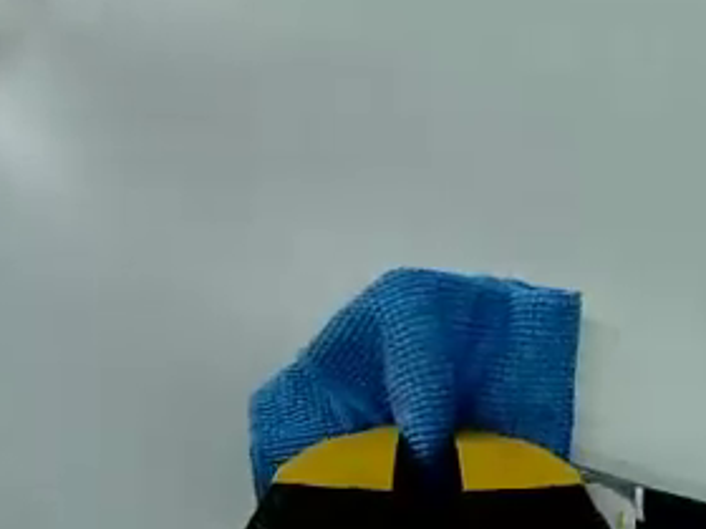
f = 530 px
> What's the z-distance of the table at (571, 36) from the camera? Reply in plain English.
Close to 0.168 metres.
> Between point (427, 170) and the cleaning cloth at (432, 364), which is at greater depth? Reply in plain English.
That's point (427, 170).
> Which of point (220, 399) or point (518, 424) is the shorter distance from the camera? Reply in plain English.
Point (518, 424), by the look of it.
